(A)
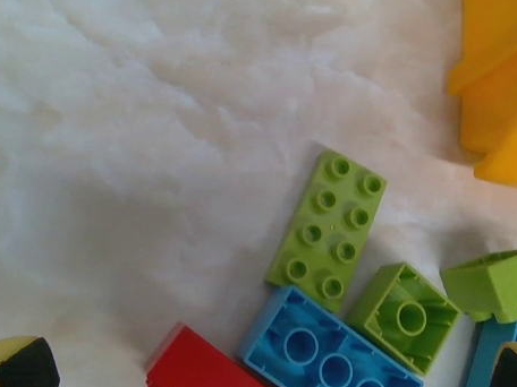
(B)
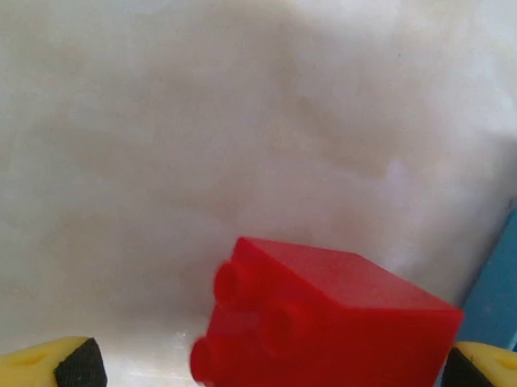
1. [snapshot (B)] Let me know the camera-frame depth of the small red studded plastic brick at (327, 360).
7.4 centimeters
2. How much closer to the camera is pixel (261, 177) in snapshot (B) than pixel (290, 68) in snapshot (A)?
10.2 centimeters
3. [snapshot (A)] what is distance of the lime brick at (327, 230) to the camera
18.5 centimeters
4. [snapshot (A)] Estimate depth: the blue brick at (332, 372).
16.4 centimeters
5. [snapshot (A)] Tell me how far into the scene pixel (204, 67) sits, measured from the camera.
20.0 centimeters
